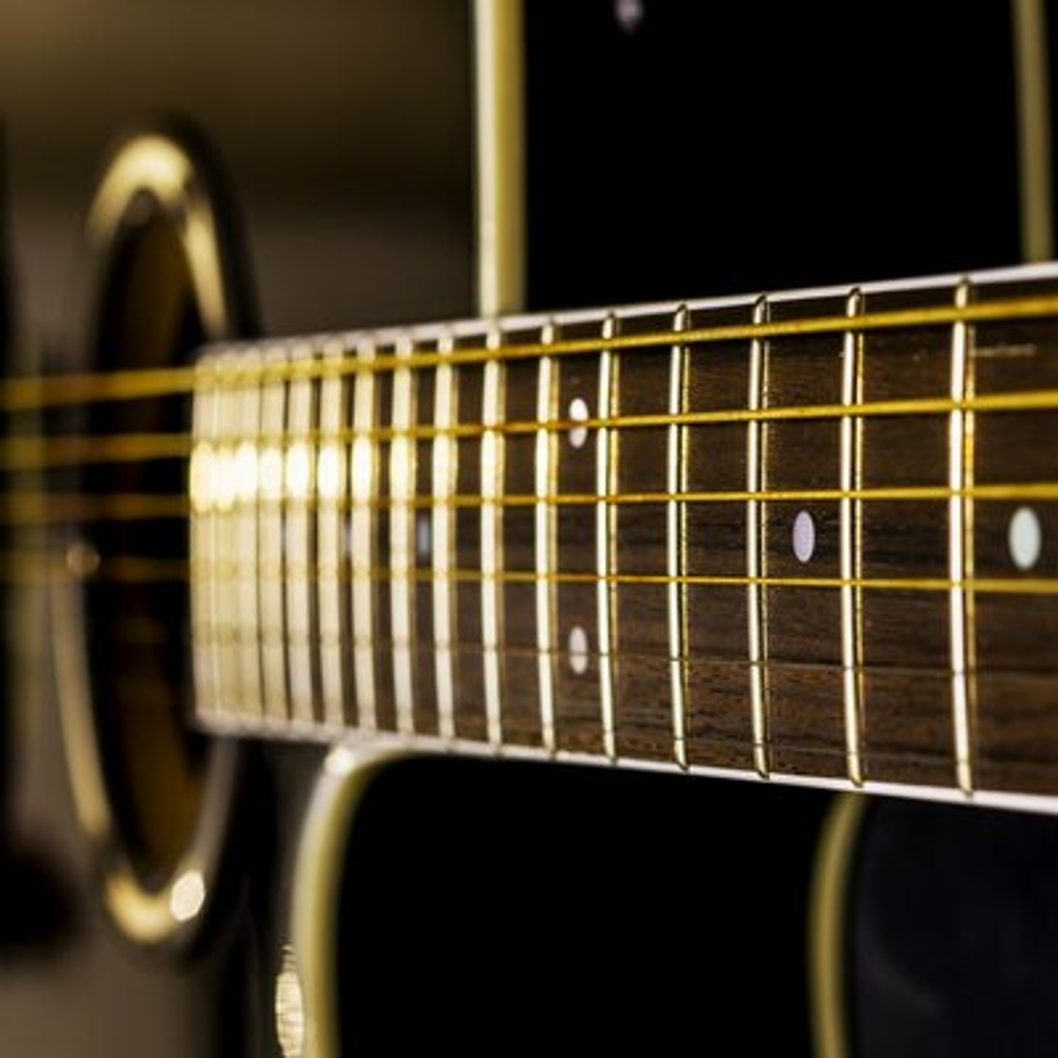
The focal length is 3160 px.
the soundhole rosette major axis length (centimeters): 11.1
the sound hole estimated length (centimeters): 9.3
